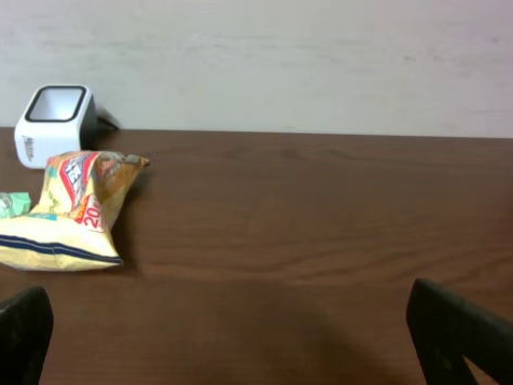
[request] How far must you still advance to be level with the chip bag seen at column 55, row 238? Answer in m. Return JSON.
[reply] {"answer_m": 0.172}
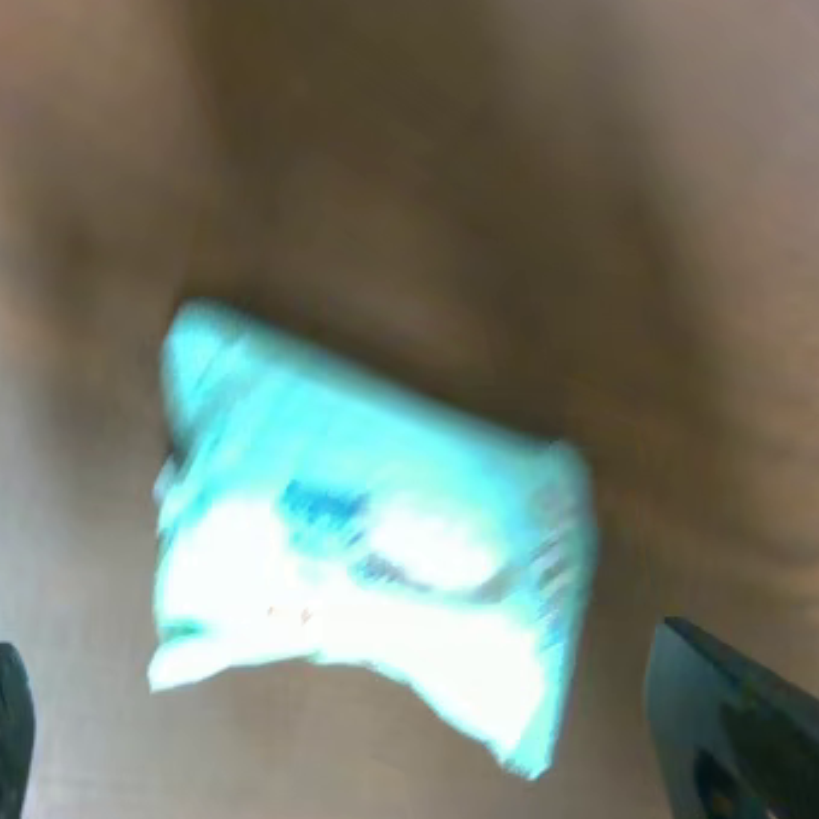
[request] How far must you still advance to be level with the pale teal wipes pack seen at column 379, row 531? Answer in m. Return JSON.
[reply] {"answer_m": 0.073}
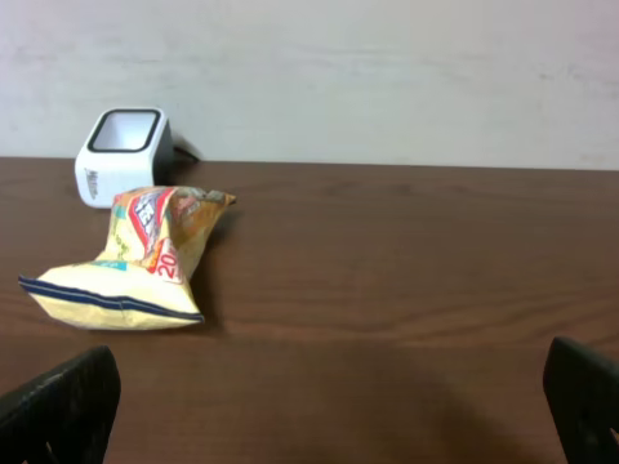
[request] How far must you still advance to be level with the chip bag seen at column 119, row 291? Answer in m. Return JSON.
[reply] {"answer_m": 0.172}
